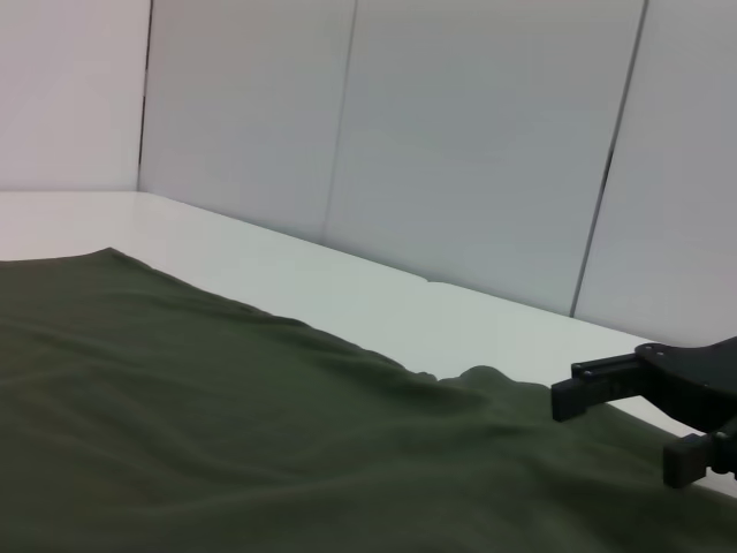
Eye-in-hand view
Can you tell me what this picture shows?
A dark green cloth lies spread over a white surface in front of pale panels, with black gripper jaws reaching in from the right.
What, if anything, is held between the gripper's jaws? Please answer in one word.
Nothing
Which of the point at (471,332) and the point at (232,438) is the camera farther from?
the point at (471,332)
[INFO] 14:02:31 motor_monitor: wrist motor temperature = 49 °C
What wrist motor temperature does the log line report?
The log line reports a wrist motor temperature of 49 °C.
